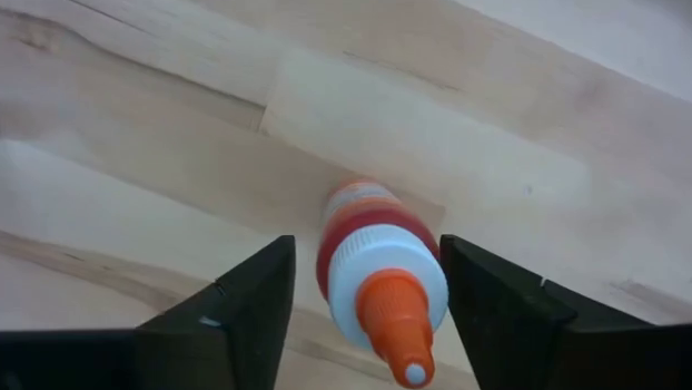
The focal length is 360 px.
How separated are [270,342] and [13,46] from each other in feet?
0.63

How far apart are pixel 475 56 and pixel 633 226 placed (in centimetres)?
12.1

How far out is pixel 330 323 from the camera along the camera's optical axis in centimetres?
18.9

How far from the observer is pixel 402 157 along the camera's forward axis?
0.587 ft

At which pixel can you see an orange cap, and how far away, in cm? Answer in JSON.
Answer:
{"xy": [395, 311], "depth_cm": 6.8}

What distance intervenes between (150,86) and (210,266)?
9.2 cm

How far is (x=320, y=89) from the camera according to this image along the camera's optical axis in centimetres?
17.3

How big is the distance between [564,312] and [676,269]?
0.19 metres

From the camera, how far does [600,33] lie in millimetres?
174

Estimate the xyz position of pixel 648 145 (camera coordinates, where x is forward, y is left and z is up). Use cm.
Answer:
(18.2, -15.2, 2.5)

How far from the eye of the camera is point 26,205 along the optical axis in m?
0.17

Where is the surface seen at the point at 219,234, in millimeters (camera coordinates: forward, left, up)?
(180, 63, -20)

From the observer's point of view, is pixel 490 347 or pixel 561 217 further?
pixel 561 217

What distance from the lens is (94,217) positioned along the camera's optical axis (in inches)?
6.95

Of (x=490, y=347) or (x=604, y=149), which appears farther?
(x=604, y=149)

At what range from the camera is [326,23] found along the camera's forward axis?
0.17 metres

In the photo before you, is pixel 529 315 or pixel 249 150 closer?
pixel 529 315

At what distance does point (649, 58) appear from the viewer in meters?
0.18
